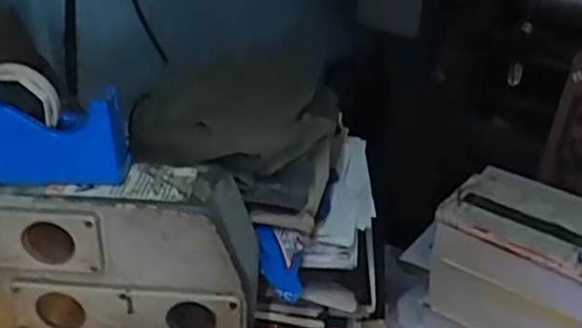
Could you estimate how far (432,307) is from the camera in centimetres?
138.2

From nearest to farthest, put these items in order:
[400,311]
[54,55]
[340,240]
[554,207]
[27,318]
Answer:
[27,318] → [340,240] → [554,207] → [400,311] → [54,55]

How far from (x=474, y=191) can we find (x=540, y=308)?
241 mm

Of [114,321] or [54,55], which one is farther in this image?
[54,55]

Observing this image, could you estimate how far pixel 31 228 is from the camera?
666mm

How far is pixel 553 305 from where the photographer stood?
1183mm

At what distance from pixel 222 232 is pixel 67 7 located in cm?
119.6

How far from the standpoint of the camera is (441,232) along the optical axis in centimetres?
125.6

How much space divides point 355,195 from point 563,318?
1.610ft

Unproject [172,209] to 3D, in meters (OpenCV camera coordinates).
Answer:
(-0.112, 0.043, 0.656)

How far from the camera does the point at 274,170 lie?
0.768 meters

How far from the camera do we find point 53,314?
0.722 metres

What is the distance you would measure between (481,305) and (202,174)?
0.763 meters

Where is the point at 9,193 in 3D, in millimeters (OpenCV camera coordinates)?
(-274, 29, 668)

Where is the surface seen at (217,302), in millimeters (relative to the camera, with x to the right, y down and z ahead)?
(-74, 141, 697)

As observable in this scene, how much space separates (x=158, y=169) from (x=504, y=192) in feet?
2.641

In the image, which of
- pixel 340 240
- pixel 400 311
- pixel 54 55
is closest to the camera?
pixel 340 240

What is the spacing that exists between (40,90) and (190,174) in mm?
167

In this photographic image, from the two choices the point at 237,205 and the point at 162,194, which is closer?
the point at 162,194

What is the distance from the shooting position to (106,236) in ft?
2.195

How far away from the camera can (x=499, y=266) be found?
1.209 meters

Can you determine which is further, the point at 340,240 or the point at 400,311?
the point at 400,311

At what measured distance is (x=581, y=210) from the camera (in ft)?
4.146
